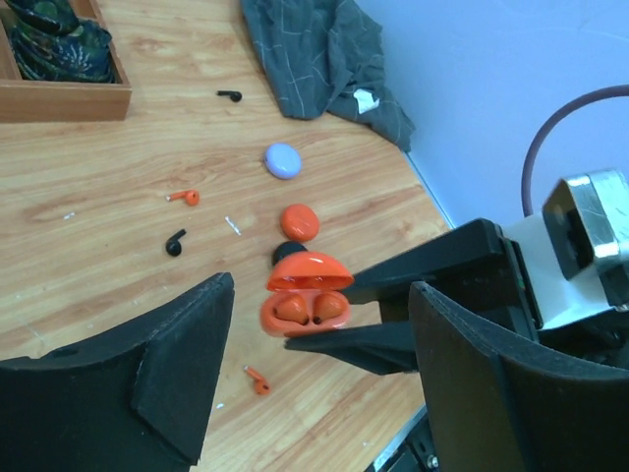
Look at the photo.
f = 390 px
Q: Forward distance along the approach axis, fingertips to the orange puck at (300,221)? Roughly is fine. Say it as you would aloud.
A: twenty-three centimetres
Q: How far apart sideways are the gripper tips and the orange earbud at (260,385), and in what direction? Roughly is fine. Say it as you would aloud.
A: left by six centimetres
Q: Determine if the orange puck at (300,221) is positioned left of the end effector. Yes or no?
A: yes
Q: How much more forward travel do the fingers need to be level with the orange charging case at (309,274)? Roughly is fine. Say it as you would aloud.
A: three centimetres
